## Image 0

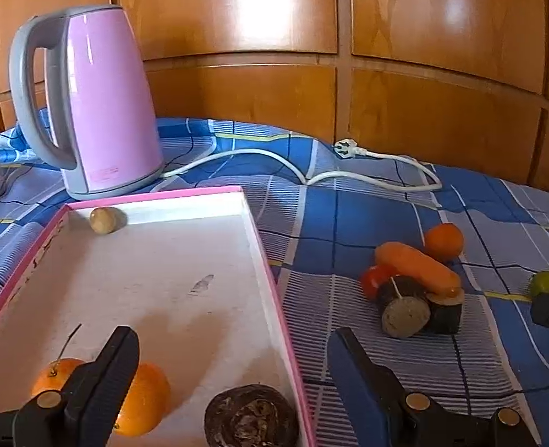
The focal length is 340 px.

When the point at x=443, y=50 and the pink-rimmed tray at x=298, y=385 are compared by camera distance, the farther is the point at x=443, y=50.
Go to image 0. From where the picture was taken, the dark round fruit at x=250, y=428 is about 5 inches away.
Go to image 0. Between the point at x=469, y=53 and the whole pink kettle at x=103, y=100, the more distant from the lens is the point at x=469, y=53.
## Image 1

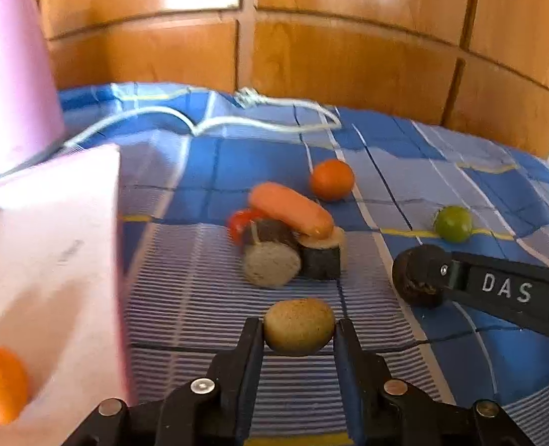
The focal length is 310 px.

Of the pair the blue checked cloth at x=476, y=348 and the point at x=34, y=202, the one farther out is the point at x=34, y=202.
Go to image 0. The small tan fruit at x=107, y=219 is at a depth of 12 inches.
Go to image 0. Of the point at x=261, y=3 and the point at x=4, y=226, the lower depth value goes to the point at x=4, y=226.
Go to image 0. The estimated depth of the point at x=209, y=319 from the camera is 8 inches.
